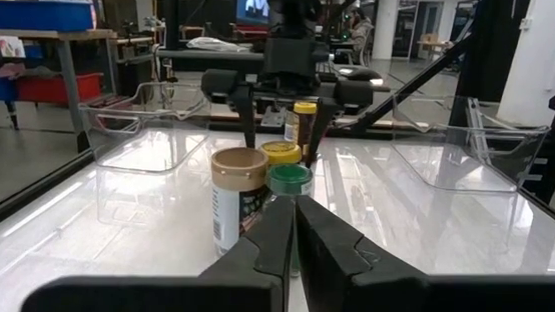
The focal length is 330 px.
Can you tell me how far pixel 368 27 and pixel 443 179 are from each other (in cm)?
376.9

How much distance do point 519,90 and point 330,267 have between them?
387.2 centimetres

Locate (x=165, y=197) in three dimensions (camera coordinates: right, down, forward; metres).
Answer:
(-0.166, 0.062, 0.474)

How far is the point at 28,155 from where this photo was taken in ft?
8.898

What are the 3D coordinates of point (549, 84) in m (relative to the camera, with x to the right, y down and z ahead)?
(2.425, -0.640, 2.962)

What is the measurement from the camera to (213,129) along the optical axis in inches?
30.56

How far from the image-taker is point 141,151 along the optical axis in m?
0.569

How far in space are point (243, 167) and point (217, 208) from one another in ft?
0.172

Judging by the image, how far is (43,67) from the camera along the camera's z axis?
284.9cm

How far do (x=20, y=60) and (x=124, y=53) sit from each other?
4.587ft

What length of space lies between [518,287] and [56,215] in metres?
0.505

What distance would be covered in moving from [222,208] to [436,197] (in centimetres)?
36.0

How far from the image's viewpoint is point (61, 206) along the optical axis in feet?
1.443

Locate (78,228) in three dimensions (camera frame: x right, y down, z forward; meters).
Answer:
(-0.250, 0.091, 0.396)

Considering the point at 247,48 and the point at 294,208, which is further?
the point at 247,48

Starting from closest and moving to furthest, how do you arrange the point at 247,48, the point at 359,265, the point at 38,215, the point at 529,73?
the point at 359,265, the point at 38,215, the point at 247,48, the point at 529,73

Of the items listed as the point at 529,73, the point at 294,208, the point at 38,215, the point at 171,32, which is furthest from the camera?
the point at 529,73

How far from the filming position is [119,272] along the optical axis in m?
0.330

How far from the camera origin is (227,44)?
1291 mm

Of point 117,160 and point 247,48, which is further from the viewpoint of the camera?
point 247,48

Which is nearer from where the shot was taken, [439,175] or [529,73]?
[439,175]

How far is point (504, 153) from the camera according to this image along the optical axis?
0.530 m

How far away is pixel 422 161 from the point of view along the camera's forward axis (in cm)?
63.2
